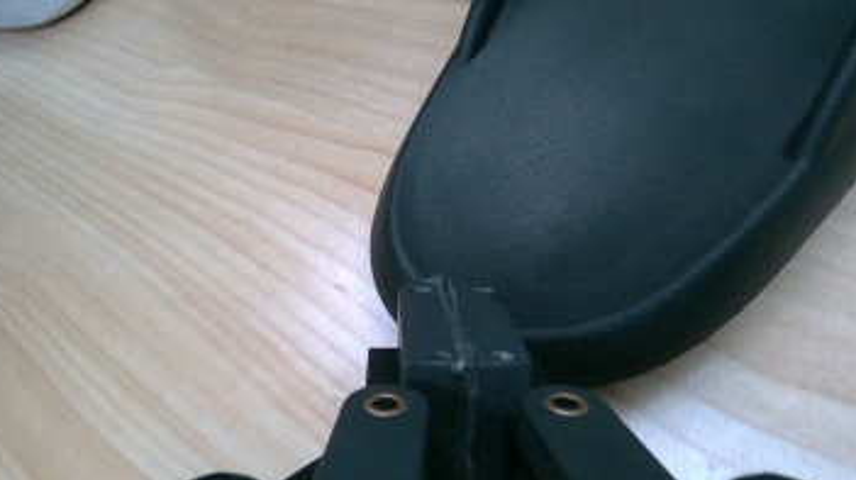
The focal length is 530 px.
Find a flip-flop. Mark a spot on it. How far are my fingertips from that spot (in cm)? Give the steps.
Where the fingertips would meet: pixel (442, 322), depth ≈ 11.2 cm
Flip-flop: pixel (647, 135), depth ≈ 9.6 cm
Ahead = object depth − fingertip depth = 9.6 − 11.2 = -1.6 cm
Right of the fingertips ≈ 3.6 cm
Down from the fingertips ≈ -3.5 cm
Straight-line distance = √(ahead² + right² + down²) = √((-1.6)² + 3.6² + (-3.5)²) = 5.3 cm
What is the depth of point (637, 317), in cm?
8.6
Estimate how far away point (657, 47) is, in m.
0.104
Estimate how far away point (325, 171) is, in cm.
17.1
